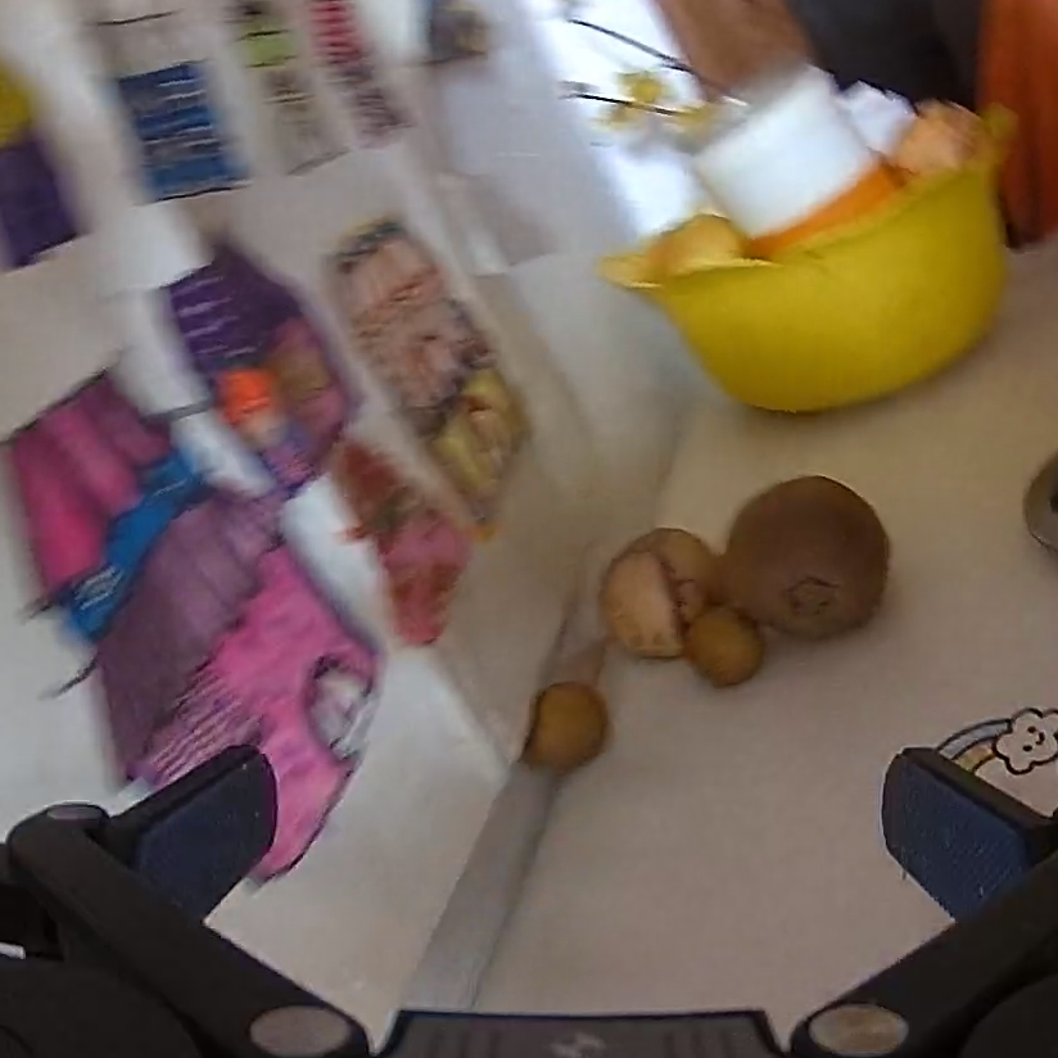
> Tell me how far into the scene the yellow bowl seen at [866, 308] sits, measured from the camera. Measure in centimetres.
Roughly 39.1 cm
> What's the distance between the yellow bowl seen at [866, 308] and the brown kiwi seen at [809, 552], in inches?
Roughly 5.9 in
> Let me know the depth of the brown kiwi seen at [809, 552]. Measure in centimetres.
Roughly 29.3 cm
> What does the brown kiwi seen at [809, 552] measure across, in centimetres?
Roughly 5.3 cm
